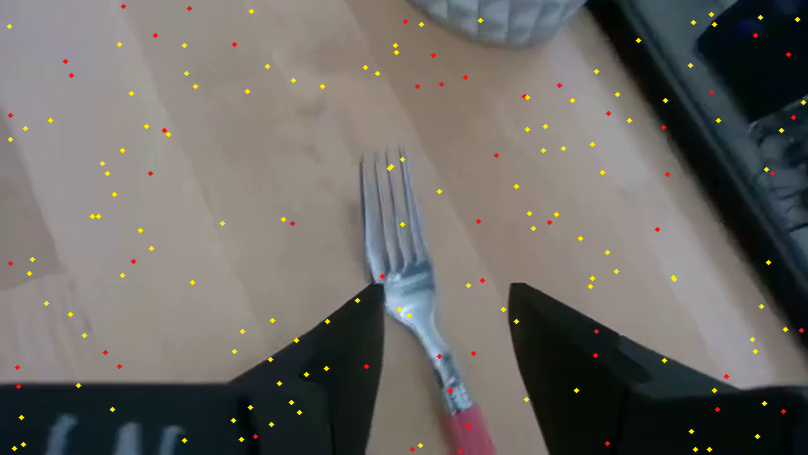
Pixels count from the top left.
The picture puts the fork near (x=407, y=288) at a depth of 159 mm.
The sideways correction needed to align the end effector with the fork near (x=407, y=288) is 10 mm left.
